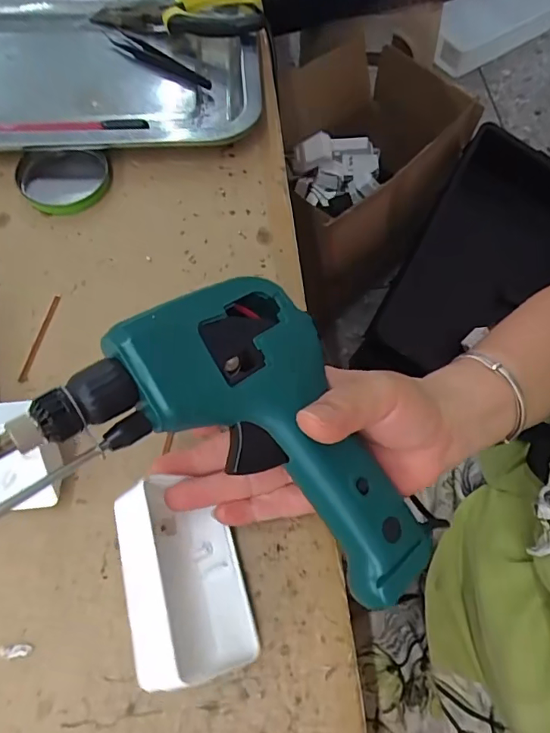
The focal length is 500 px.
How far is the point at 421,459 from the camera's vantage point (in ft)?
0.842

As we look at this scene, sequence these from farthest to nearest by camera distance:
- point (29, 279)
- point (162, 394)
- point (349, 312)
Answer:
point (349, 312), point (29, 279), point (162, 394)

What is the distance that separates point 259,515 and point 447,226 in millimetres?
844

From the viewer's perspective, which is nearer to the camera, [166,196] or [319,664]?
[319,664]

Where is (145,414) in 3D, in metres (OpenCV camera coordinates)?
(-0.052, 0.019, 0.200)

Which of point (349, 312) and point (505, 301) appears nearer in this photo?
point (505, 301)

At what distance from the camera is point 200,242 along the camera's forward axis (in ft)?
1.171

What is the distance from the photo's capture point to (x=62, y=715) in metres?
0.239

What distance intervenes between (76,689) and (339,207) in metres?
0.985

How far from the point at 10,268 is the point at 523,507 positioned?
0.397m

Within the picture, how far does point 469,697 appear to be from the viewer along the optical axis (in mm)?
376

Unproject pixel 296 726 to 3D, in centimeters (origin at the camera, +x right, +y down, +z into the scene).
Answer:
(1.0, 17.4, 23.9)

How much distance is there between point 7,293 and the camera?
0.335m

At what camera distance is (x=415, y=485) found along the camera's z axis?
0.857 ft

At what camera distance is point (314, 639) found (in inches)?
10.04

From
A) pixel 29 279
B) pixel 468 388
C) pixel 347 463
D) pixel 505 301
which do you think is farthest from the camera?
pixel 505 301

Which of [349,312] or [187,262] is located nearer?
[187,262]

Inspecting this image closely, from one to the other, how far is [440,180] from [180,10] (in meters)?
0.787

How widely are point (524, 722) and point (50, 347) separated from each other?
0.387 metres

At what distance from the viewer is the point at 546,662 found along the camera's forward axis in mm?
310

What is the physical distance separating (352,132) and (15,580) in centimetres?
124.2

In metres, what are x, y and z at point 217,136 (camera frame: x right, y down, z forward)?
(-0.043, -0.172, 0.371)

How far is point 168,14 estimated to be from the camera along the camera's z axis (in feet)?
1.386
